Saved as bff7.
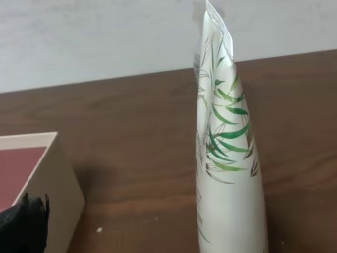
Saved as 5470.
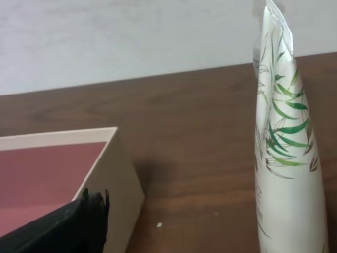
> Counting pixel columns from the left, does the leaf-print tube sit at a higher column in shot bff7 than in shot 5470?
no
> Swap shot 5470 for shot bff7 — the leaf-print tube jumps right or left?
left
